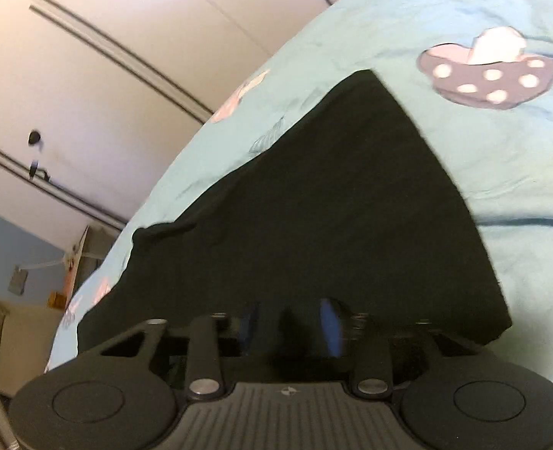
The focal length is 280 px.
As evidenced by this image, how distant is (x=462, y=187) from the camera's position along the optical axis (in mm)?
137

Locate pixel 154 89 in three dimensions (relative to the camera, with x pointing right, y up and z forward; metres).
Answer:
(-0.536, 0.594, 1.065)

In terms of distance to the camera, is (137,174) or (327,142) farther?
(137,174)

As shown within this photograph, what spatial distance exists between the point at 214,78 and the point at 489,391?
4.269 ft

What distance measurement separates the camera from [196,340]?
7.7 centimetres

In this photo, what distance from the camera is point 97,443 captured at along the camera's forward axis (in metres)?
0.033

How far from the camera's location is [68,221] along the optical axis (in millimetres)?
1364

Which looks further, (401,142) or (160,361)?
(401,142)

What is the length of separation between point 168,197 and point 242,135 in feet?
0.648

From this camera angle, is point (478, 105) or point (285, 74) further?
point (285, 74)

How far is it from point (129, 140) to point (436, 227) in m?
1.381

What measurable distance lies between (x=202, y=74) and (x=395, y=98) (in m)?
1.123

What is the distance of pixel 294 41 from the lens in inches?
16.68

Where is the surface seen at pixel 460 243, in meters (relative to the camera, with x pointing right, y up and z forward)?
(0.098, -0.009, 0.129)

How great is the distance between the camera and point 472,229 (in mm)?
126

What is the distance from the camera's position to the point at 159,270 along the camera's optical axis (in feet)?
1.011

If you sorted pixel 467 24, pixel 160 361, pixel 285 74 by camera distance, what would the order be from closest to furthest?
pixel 160 361, pixel 467 24, pixel 285 74

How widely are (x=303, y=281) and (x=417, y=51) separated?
221 millimetres

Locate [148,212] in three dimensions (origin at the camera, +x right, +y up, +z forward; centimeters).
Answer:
(-26.4, 2.7, 54.7)

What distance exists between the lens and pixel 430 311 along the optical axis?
12.4cm

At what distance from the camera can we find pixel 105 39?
0.833 metres

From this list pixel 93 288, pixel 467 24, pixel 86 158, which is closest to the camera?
pixel 467 24

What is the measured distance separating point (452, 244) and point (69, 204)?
172.4 centimetres
